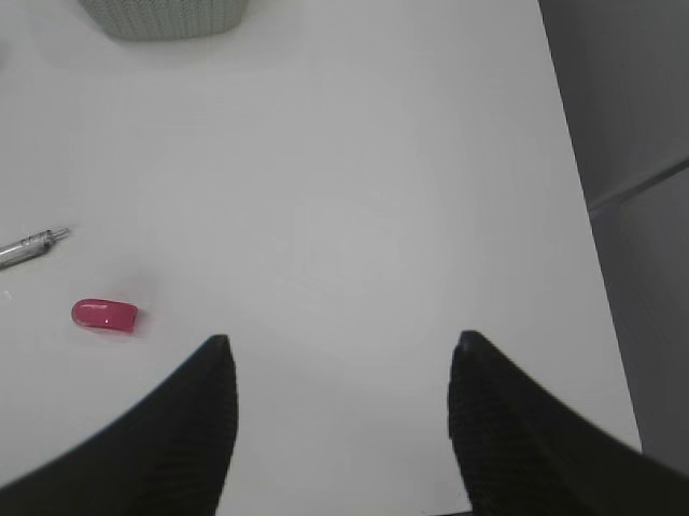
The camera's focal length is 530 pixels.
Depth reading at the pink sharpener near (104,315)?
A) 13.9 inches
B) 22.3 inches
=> A) 13.9 inches
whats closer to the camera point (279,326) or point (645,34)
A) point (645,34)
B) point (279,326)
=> B) point (279,326)
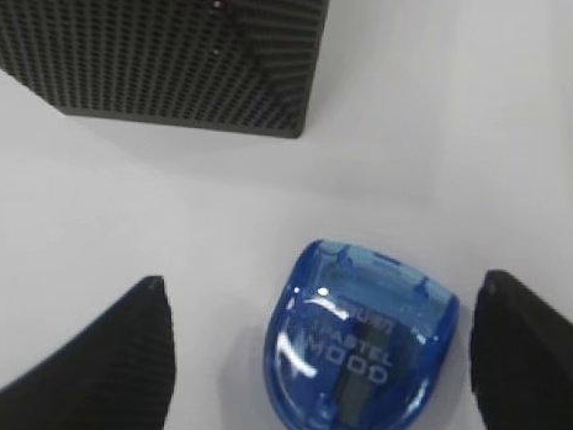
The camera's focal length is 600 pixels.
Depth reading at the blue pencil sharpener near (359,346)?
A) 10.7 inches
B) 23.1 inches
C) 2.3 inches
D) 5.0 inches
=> D) 5.0 inches
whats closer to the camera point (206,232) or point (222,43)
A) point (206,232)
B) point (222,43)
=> B) point (222,43)
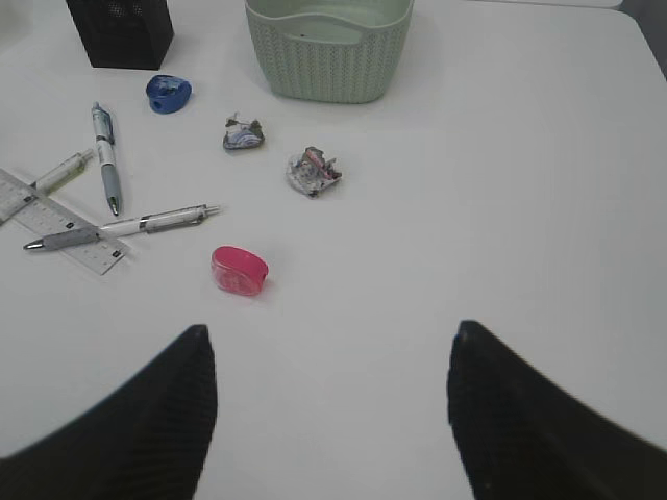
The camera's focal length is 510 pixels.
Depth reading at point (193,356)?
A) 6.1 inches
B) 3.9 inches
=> B) 3.9 inches
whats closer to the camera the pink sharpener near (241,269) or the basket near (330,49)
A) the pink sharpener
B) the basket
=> A) the pink sharpener
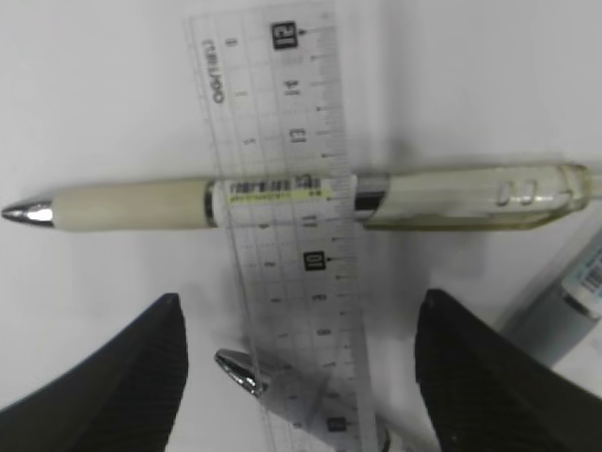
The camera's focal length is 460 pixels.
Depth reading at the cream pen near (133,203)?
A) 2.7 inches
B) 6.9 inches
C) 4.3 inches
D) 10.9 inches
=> C) 4.3 inches
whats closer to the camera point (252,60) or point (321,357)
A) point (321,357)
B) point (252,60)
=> B) point (252,60)
